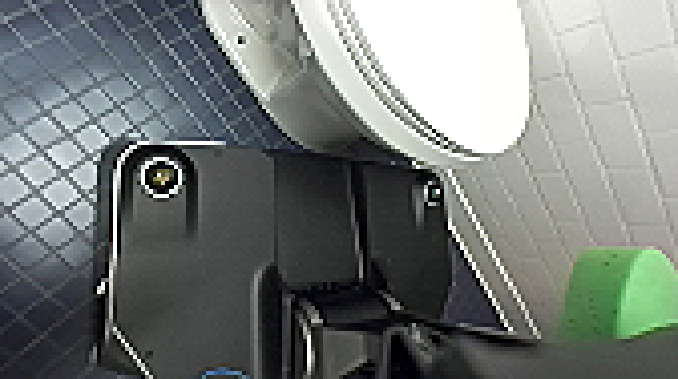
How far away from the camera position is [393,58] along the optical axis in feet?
1.592

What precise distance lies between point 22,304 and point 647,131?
3.818ft

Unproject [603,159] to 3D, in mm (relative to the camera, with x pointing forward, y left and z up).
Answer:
(747, -560, 84)

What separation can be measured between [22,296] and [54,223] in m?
0.133

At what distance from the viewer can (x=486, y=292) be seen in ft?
4.347

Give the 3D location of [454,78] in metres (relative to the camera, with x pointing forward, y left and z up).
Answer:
(0.549, -0.182, 0.184)

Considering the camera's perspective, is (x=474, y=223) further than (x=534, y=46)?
Yes

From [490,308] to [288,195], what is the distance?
103.1 centimetres

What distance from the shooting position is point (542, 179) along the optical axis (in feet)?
2.893

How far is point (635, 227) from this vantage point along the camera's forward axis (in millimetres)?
798

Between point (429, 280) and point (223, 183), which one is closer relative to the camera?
point (223, 183)

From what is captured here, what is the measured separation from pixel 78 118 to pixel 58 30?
0.539ft

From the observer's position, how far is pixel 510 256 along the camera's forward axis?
3.773 feet

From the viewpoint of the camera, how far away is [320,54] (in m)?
0.504

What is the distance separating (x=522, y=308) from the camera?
1.279 metres

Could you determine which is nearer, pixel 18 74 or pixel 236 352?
pixel 236 352

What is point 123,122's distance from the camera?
717mm

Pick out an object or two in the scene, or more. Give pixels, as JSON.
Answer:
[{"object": "sponge", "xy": [627, 292]}]
